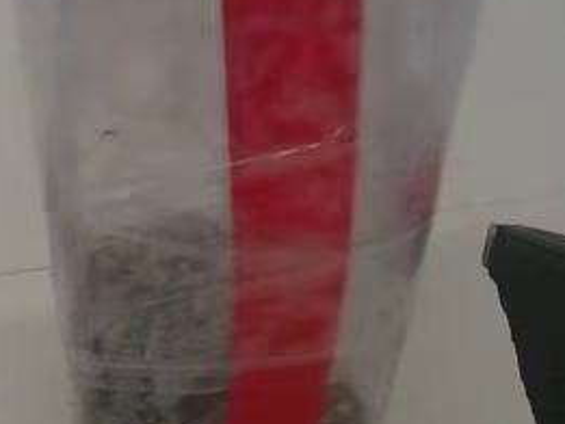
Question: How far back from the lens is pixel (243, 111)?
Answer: about 3.1 in

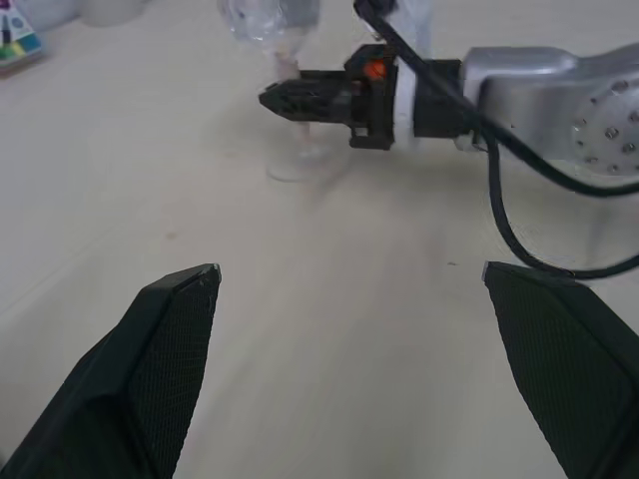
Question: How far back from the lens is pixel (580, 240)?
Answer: about 9.6 in

